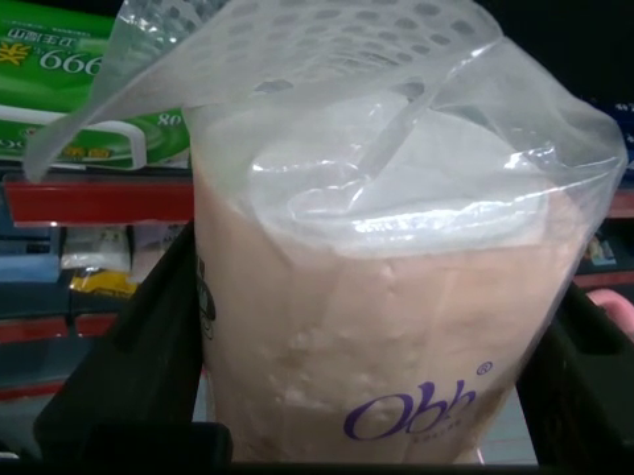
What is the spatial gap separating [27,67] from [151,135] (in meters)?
0.078

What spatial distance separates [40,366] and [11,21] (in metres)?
0.912

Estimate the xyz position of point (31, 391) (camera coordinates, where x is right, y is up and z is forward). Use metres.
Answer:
(-0.630, -0.339, 0.953)

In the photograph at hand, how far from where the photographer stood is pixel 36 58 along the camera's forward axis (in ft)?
0.859

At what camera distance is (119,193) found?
353mm

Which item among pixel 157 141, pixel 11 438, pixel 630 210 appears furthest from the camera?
pixel 11 438

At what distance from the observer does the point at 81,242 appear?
0.688 m

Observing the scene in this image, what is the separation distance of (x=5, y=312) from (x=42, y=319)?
5.0cm

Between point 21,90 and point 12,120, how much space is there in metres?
0.024

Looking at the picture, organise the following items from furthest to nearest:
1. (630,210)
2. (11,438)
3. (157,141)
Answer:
(11,438)
(630,210)
(157,141)

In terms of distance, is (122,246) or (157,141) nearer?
(157,141)

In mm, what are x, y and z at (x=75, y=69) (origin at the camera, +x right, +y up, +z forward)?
(-149, 104, 267)

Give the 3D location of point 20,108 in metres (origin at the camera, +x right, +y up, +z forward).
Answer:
(-0.180, 0.078, 0.262)

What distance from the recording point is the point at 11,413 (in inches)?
37.65

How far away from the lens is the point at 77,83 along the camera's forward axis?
264mm

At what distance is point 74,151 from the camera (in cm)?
30.7

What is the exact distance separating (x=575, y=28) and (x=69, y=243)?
90.9 centimetres

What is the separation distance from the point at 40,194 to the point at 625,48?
95.1cm

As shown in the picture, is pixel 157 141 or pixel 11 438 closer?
pixel 157 141

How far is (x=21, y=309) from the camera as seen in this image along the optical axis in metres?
0.661

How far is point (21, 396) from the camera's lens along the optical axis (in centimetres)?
96.3

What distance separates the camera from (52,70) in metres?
0.262
